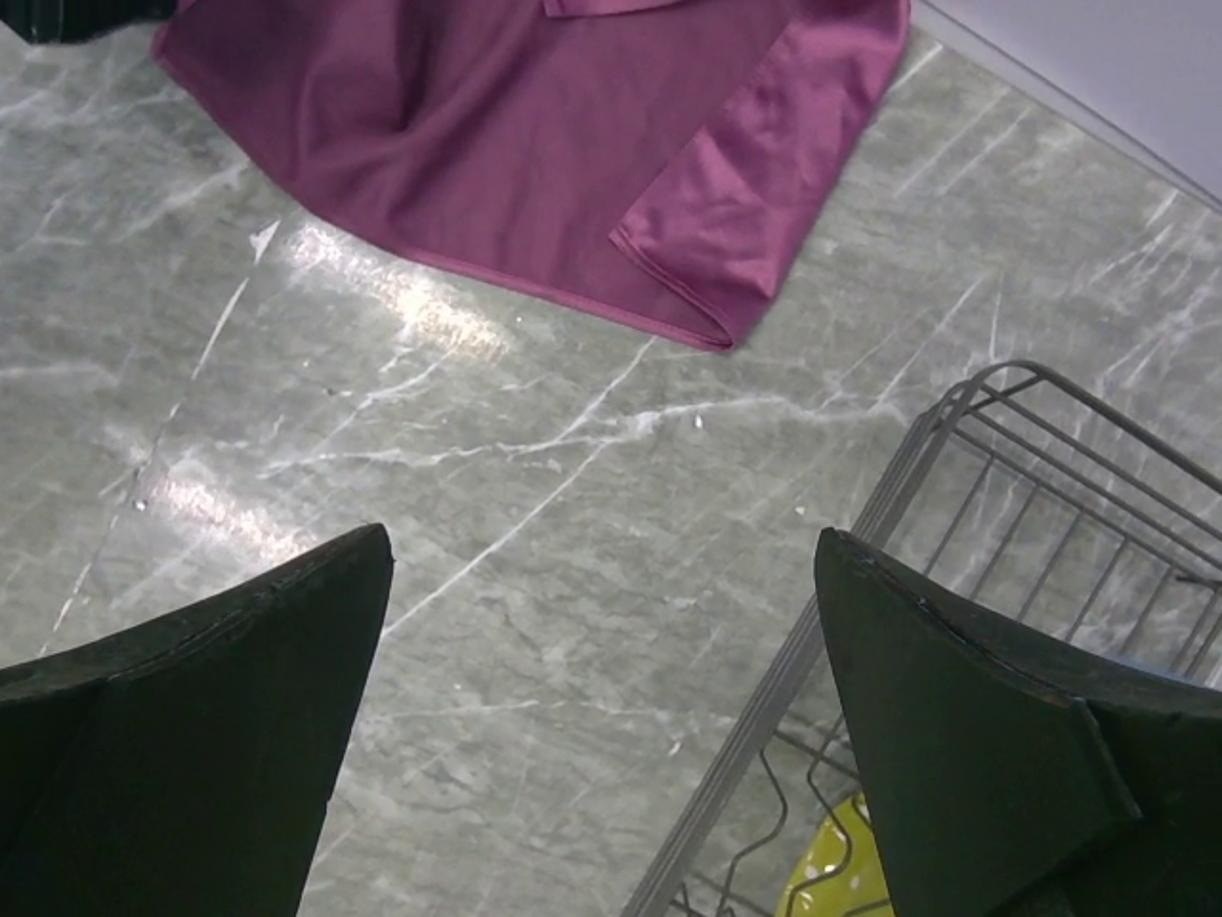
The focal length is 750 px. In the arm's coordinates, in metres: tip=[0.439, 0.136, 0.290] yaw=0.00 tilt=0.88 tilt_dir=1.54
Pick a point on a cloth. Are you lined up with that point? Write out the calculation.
Cloth: at (625, 161)
Going straight down, the gripper lands at: (604, 490)
Offset right in the picture ≈ 0.011 m
Offset up in the picture ≈ 0.183 m
Picture right, in the arm's axes = (cos(yaw), sin(yaw)) = (cos(0.00), sin(0.00)) = (1.000, 0.000)
Picture up, in the arm's axes = (-sin(yaw), cos(yaw)) = (0.000, 1.000)
Move = offset right · picture right + offset up · picture up = 0.011 · (1.000, 0.000) + 0.183 · (0.000, 1.000) = (0.011, 0.183) m
Goal = tip + move = (0.439, 0.136) + (0.011, 0.183) = (0.450, 0.319) m
Distance to move = √(0.011² + 0.183²) = 0.183 m
Lined up (within 0.02 m)? 0.183 ≥ 0.02, so no
